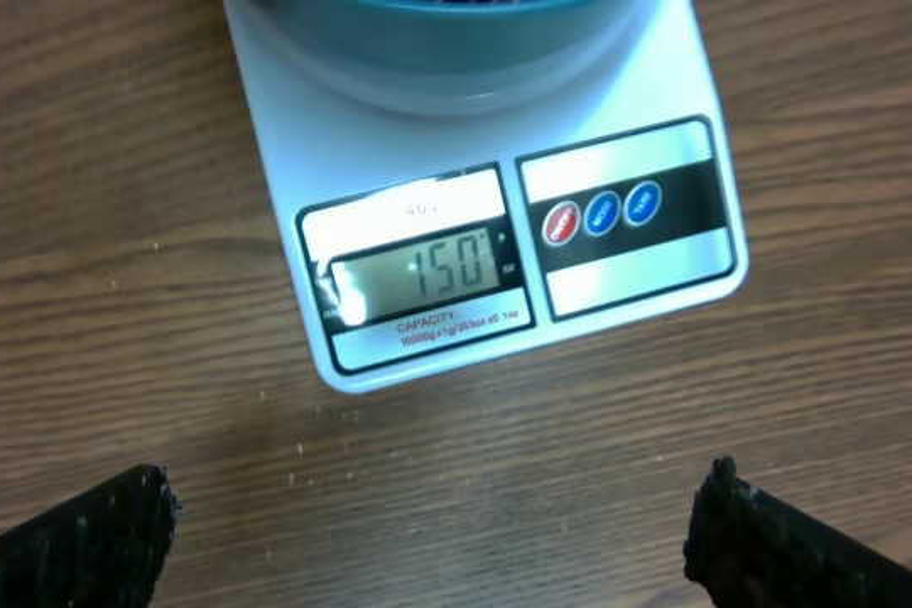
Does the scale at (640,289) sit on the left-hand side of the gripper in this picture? nope
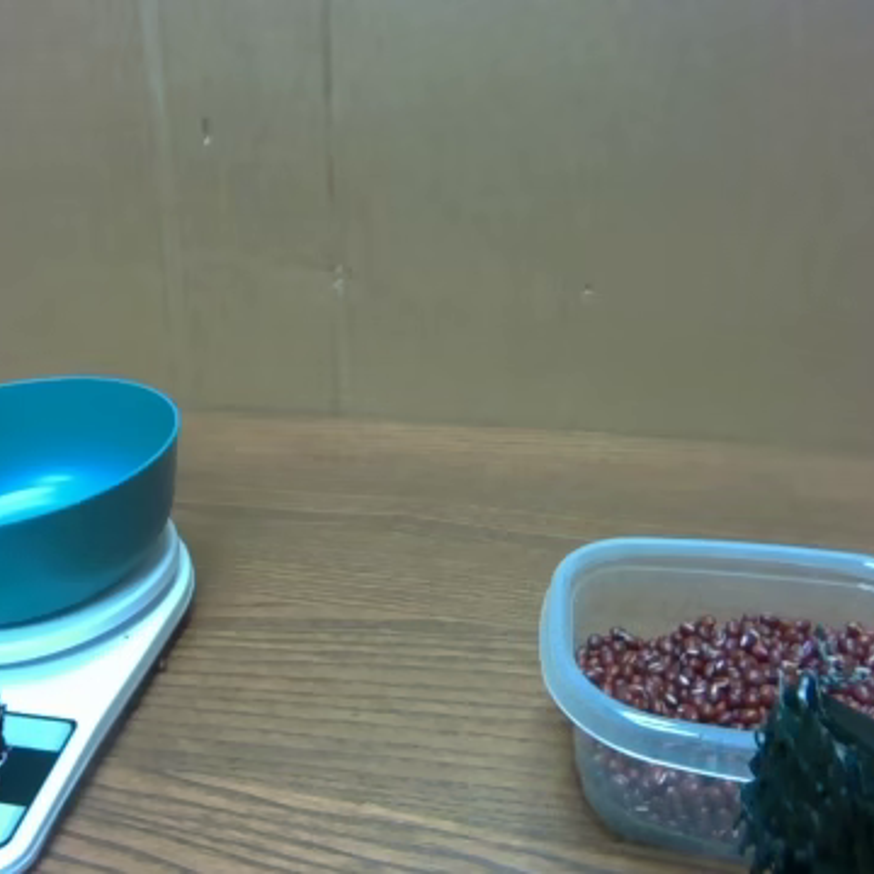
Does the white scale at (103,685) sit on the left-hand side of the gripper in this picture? yep
